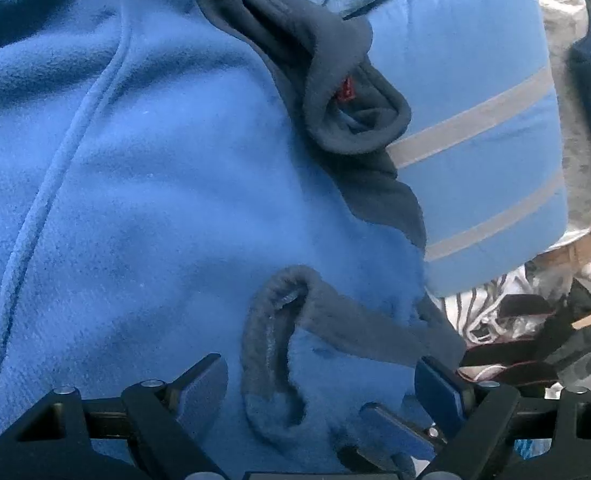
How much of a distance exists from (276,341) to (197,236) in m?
0.073

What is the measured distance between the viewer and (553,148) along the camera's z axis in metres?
0.525

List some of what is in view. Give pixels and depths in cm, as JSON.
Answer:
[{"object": "blue fleece jacket", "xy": [119, 171], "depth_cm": 14.8}, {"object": "navy collar", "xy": [350, 112], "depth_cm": 41.0}, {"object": "plush toy", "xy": [588, 257], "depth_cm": 89.1}]

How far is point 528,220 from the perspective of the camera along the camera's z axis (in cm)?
61.4

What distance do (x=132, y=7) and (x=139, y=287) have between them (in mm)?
153

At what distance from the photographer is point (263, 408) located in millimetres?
185

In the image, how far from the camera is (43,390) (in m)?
0.100

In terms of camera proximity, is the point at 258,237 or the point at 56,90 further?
the point at 258,237

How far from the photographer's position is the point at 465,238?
62.1cm

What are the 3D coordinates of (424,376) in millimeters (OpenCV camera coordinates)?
(41, 43, 118)

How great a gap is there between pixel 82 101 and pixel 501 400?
0.182 m

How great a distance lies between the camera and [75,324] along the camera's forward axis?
115 millimetres

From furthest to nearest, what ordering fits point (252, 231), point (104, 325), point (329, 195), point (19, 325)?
point (329, 195), point (252, 231), point (104, 325), point (19, 325)

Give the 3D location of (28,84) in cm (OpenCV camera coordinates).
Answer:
(-10.5, -6.3, 12.3)

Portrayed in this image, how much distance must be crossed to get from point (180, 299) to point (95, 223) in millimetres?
51

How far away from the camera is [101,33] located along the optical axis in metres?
0.156

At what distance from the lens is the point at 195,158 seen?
19.6 centimetres

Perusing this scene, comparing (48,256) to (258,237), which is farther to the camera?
(258,237)
